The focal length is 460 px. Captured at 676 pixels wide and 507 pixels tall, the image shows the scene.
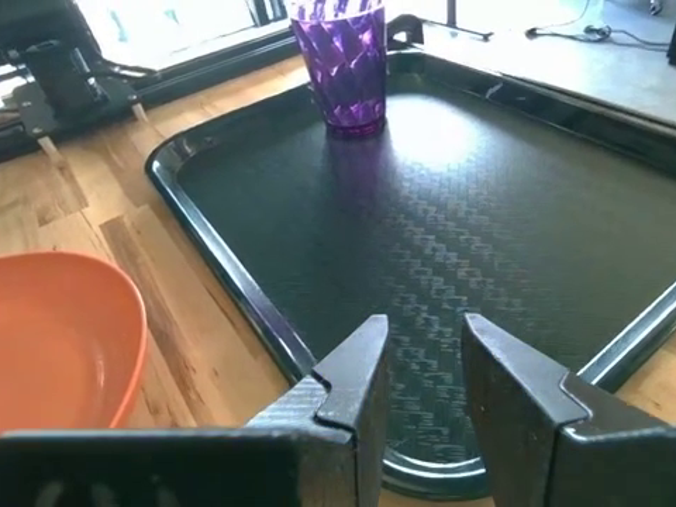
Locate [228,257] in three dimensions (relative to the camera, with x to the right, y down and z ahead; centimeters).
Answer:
(-8.0, 0.3, 35.3)

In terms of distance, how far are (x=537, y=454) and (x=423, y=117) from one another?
456 millimetres

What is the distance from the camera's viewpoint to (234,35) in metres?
0.724

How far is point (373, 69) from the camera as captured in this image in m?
0.455

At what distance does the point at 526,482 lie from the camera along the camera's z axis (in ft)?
0.219

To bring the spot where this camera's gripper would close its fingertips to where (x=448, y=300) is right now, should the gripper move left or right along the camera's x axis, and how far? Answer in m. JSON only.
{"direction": "right", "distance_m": 0.050}

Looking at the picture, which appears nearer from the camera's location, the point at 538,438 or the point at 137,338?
the point at 538,438

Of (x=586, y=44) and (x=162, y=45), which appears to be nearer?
(x=162, y=45)

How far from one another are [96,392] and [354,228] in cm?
20.2

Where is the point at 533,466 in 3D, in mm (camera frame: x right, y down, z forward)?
(29, 31, 64)

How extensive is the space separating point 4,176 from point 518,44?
9.925 ft

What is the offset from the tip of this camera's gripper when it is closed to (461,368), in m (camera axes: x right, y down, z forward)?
(0.048, 0.046, 0.147)

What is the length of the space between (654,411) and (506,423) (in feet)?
0.650

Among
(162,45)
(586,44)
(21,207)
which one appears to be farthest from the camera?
(586,44)

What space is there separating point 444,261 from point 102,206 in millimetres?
330

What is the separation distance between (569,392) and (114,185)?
49.8cm

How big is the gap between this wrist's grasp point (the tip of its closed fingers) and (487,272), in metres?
0.211

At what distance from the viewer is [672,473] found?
0.120 feet

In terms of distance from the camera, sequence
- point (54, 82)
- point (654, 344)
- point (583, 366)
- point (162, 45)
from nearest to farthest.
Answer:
point (654, 344) < point (583, 366) < point (54, 82) < point (162, 45)

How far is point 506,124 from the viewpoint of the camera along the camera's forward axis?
1.451ft

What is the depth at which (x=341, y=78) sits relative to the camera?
450mm

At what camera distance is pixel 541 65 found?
2553mm

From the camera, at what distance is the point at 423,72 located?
1.837 ft

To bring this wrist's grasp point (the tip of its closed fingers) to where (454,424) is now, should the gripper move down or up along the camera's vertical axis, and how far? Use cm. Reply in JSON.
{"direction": "down", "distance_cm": 6.9}

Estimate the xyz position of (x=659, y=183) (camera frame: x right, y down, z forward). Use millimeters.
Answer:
(254, -55, 335)

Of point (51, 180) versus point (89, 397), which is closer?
point (89, 397)

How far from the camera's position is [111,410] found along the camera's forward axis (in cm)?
27.4
